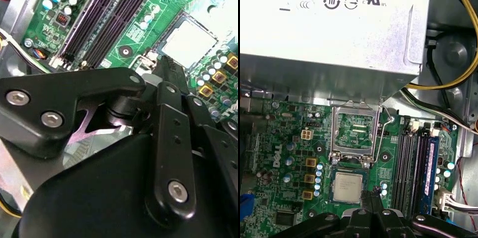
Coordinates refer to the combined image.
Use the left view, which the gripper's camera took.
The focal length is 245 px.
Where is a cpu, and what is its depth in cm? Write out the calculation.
Location: (190, 41)
Endpoints: (171, 33), (204, 55)
Span in pixels = √((204 - 171)² + (55 - 33)²) = 40 px
Physical span ≈ 3.5 cm
Distance from the camera = focal length · physical span / span in pixels = 245 · 3.5 / 40 = 21.4 cm
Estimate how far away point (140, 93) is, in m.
0.115
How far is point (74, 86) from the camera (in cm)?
9.1
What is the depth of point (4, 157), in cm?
7.2
